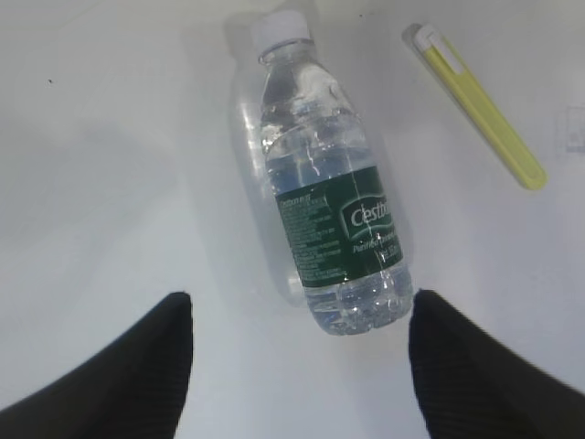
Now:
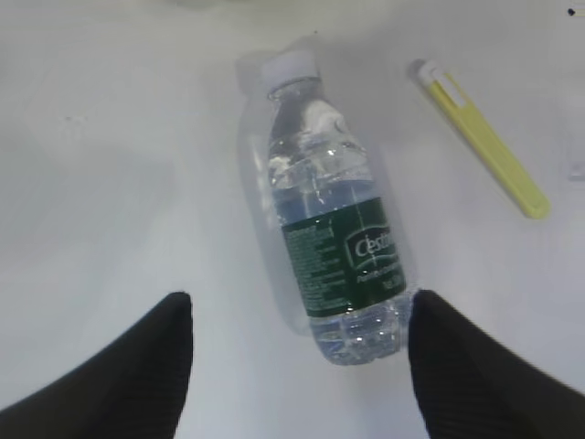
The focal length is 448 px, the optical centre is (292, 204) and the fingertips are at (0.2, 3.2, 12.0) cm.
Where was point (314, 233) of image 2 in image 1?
[309, 202]
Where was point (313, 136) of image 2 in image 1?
[307, 102]
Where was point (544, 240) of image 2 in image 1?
[541, 211]
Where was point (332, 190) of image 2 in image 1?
[326, 158]
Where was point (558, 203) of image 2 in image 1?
[555, 175]
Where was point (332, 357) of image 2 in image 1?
[328, 327]
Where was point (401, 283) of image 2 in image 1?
[397, 254]
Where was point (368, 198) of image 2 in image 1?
[364, 167]
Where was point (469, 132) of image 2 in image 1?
[466, 99]
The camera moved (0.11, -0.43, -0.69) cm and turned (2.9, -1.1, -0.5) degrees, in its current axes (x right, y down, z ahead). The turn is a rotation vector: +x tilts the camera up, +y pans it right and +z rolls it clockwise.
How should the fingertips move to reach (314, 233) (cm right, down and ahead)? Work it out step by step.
Match in image 1: (309, 202)
Lens distortion: small
With the camera's turn undone = (309, 202) rotated by (-2.9, 1.1, 0.5) degrees = (318, 225)
Shift in y = 225 - 233 = -8 px, too small to triangulate
Depth ≈ 23.7 cm
Right of the camera = (x - centre x) · depth / focal length = (314 - 292) · 23.7 / 448 = 1.2 cm
Down from the camera = (y - centre y) · depth / focal length = (233 - 204) · 23.7 / 448 = 1.5 cm
From the fingertips = (right, down, depth) - fingertips = (1.2, 1.5, 23.7) - (0.2, 3.2, 12.0) = (1.0, -1.7, 11.7) cm
Between the fingers? no
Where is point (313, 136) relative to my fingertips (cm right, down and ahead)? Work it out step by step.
Match in image 1: (307, 102)
Lens distortion: small
With the camera's turn undone = (307, 102) rotated by (-2.9, 1.1, 0.5) degrees = (316, 126)
Shift in y = 126 - 136 = -10 px
Pixels from centre = 126 - 204 = -78 px
Depth = (focal length · move down - pixels from centre · move ahead) / shift = (448 · (-0.43) - (-78) · (-0.69)) / (-10) = (-192.64 - 53.82) / (-10) = -246.46 / (-10) = 24.6 cm
Right of the camera = (x - centre x) · depth / focal length = (313 - 292) · 24.6 / 448 = 1.2 cm
Down from the camera = (y - centre y) · depth / focal length = (136 - 204) · 24.6 / 448 = -3.7 cm
From the fingertips = (right, down, depth) - fingertips = (1.2, -3.7, 24.6) - (0.2, 3.2, 12.0) = (1.0, -6.9, 12.6) cm
Between the fingers? no
